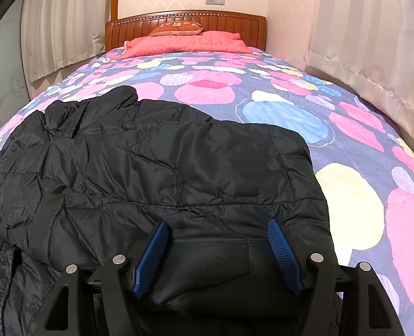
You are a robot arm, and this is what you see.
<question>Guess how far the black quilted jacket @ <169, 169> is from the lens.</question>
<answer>0.133 metres</answer>
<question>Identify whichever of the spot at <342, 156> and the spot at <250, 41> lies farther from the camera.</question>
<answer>the spot at <250, 41></answer>
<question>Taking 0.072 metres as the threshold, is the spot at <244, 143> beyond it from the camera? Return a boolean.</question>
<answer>true</answer>
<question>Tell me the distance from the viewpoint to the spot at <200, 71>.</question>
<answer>0.449 metres</answer>
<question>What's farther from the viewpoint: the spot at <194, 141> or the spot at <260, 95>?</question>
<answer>the spot at <260, 95></answer>
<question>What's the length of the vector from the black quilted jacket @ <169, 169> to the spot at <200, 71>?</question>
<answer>0.414 metres</answer>
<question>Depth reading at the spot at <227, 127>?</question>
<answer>0.154 metres</answer>
